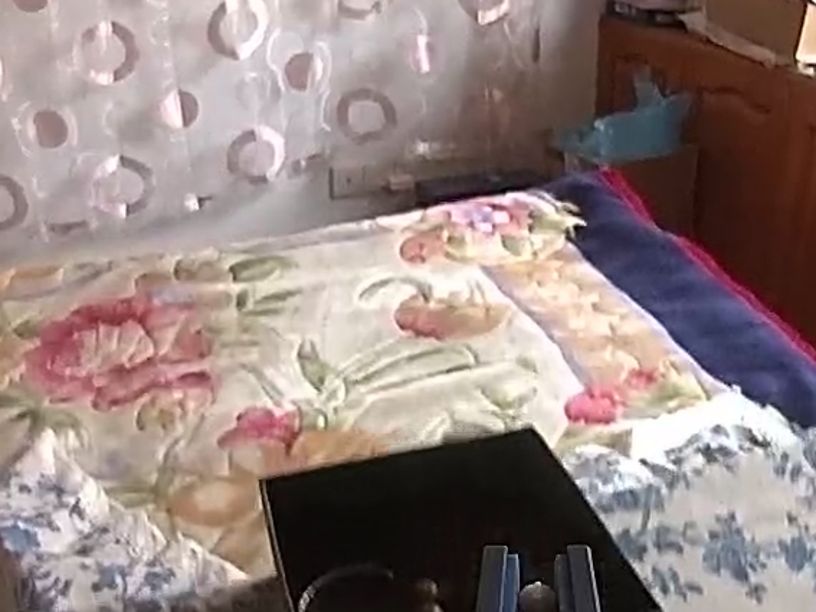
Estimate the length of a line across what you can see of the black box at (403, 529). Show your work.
Physical size ≈ 14.7 cm
Endpoints: (267, 526), (609, 536)
Size in the image = √((609 − 267)² + (536 − 526)²) = 342 px
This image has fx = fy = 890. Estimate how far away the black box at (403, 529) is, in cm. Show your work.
Depth = focal length × physical size ÷ size in the image = 890 × 14.7 ÷ 342 = 38.3 cm
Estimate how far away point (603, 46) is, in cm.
232.0
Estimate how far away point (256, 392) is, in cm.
103.9
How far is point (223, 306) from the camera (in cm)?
122.7
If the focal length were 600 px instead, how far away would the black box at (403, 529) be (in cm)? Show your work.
Depth = focal length × physical size ÷ size in the image = 600 × 14.7 ÷ 342 = 25.8 cm
